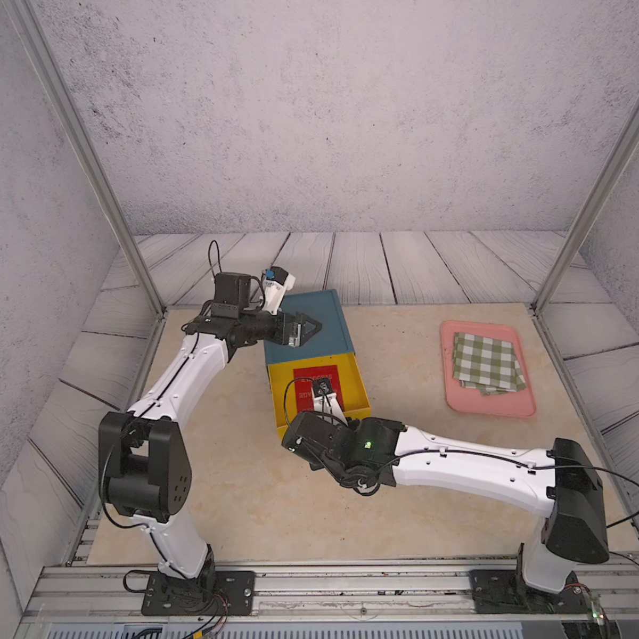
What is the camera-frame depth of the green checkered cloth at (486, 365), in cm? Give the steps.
Actual size ~ 18.3 cm
Edges: (451, 360), (521, 370)
Size in the image = sqrt((521 - 451)**2 + (370 - 360)**2) = 71 px
Focal length ~ 400 px
Depth = focal length * actual size / size in the image = 400 * 18.3 / 71 = 103.1 cm
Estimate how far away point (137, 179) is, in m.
0.961
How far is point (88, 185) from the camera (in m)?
0.932
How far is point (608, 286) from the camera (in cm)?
97.7
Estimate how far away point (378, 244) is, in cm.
110.7
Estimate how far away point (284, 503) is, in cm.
86.3
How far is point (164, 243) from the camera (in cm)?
110.3
